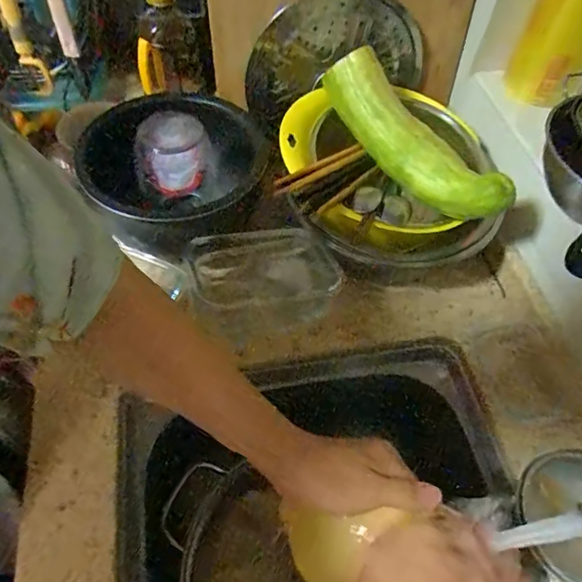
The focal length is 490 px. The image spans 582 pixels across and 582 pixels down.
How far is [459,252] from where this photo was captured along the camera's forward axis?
0.565 m

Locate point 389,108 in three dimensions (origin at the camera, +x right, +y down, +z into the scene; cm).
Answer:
(11.6, -21.5, 56.7)

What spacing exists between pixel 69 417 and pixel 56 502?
3.26 inches

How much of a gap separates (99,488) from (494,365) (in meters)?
0.457

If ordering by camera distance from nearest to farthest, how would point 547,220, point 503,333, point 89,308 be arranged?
point 89,308, point 547,220, point 503,333

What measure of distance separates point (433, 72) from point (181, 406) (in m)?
0.656

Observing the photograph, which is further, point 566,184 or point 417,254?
point 417,254

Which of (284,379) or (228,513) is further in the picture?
(284,379)

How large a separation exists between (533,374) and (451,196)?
22.9 centimetres

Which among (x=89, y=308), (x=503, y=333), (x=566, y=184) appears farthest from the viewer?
(x=503, y=333)

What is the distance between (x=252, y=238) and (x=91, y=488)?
31.8 cm

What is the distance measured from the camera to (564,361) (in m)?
0.575

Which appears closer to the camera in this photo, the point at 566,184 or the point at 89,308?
the point at 89,308

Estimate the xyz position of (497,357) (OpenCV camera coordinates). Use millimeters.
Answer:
(246, 78, 595)

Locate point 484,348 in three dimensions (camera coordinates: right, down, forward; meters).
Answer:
(0.234, 0.069, 0.606)

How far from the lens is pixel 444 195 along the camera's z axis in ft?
1.761

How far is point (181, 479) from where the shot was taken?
51.8cm

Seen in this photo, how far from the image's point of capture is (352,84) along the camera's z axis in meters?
0.569

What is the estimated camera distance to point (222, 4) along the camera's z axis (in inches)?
26.86

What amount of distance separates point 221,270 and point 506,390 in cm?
36.3

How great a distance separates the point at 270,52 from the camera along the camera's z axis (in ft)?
2.282

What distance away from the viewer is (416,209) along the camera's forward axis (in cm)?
56.7

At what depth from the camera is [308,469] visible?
1.272ft
